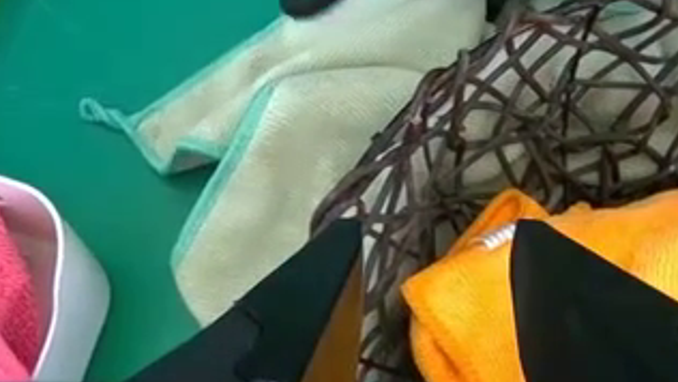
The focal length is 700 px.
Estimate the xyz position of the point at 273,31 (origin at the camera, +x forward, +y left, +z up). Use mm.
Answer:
(347, 33, 81)

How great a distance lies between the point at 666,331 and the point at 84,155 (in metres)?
0.32

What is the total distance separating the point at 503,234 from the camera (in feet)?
0.87

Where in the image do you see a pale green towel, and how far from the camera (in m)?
(303, 108), 0.294 m

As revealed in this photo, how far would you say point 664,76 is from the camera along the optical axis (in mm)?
283

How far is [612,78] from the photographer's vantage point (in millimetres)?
282

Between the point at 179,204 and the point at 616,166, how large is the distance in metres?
0.20

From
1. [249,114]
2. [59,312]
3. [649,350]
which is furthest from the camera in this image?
[249,114]

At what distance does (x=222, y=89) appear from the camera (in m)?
0.34

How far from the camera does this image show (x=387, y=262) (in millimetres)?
264

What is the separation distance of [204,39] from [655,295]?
1.025ft

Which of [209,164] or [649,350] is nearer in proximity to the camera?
[649,350]

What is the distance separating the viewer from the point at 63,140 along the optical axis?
345 mm

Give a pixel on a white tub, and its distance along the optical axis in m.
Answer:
(59, 245), 0.244 m

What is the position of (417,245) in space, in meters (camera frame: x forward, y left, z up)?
(0.272, -0.031, -0.021)

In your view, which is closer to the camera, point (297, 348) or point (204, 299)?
point (297, 348)

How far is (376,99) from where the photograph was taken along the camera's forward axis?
0.977ft

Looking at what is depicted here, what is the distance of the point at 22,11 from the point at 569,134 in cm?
28.5

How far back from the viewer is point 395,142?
232 mm
